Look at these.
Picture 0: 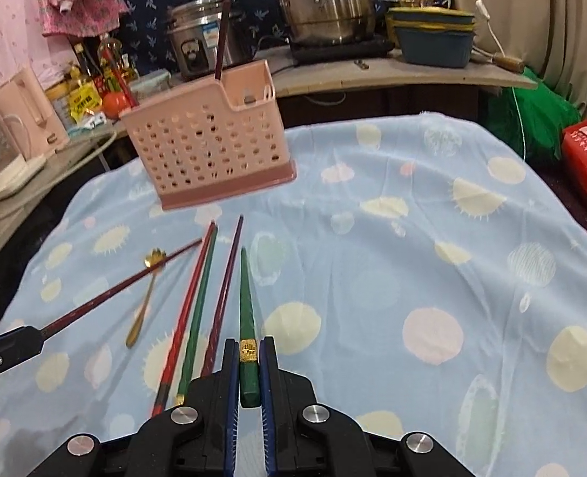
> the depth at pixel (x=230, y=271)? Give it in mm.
309 mm
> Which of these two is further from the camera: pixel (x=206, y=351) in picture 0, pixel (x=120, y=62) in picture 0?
pixel (x=120, y=62) in picture 0
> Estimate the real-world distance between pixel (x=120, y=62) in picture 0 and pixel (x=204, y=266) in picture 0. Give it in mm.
1003 mm
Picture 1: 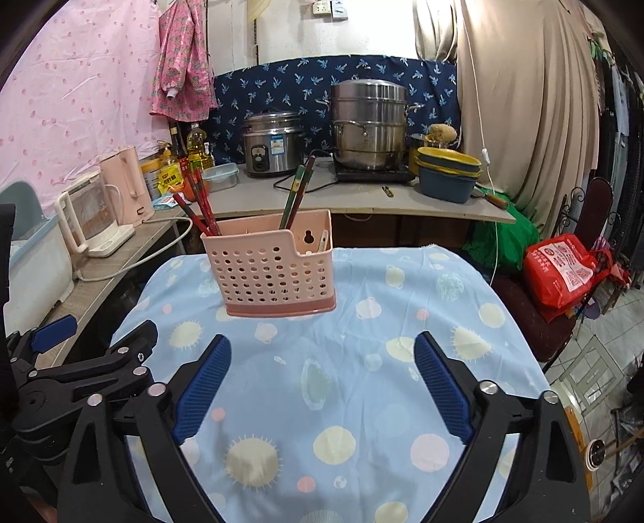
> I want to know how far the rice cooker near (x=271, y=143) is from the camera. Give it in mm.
827 mm
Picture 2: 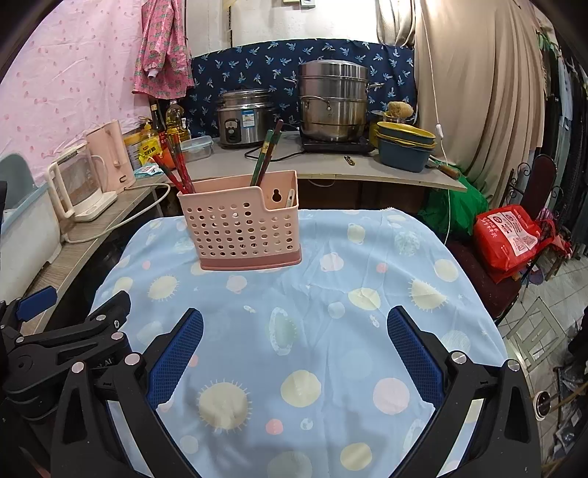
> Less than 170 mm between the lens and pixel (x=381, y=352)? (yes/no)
no
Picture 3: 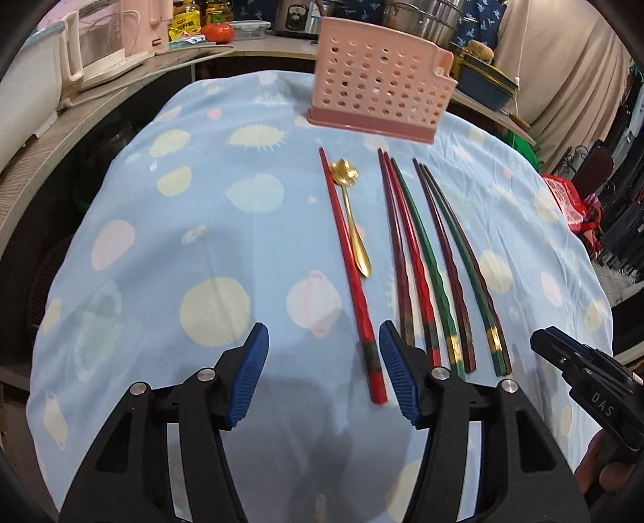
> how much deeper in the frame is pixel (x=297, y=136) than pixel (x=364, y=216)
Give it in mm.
49 mm
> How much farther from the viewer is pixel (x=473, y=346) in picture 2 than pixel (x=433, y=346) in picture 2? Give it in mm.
154 mm
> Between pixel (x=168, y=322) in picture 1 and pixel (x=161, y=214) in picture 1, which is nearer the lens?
pixel (x=168, y=322) in picture 1
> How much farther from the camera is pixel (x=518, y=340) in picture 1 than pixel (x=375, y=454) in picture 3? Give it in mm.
187 mm
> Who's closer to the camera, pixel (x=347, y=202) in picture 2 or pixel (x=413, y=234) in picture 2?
pixel (x=413, y=234) in picture 2
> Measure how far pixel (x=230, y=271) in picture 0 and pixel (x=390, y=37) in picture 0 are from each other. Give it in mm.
961 mm
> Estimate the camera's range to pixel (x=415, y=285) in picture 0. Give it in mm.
255 mm
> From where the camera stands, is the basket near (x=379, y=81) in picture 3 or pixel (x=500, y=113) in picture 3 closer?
the basket near (x=379, y=81) in picture 3
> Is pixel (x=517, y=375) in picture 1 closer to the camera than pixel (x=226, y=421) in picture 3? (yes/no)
no
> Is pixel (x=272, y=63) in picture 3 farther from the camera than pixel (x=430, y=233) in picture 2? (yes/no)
yes
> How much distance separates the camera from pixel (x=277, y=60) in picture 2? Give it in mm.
839 mm
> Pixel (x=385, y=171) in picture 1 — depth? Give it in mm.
800 mm
